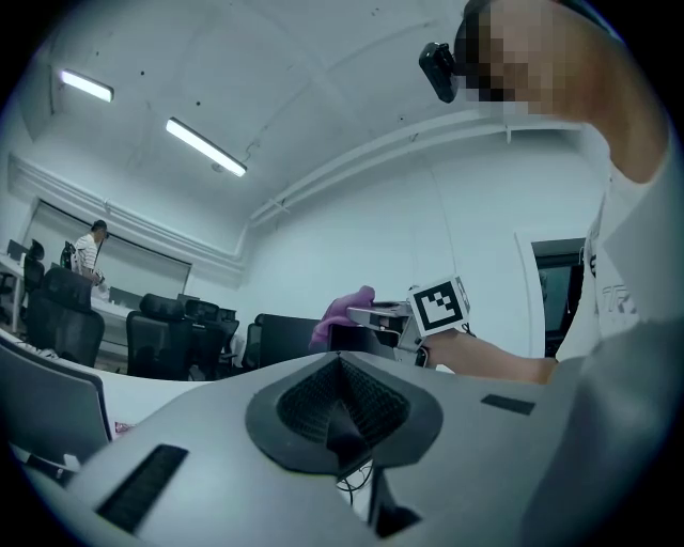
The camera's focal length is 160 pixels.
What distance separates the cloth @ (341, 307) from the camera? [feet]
1.0 ft

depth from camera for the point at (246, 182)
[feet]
8.2 ft

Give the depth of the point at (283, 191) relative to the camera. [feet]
7.0 ft

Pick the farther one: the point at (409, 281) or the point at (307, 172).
The point at (307, 172)

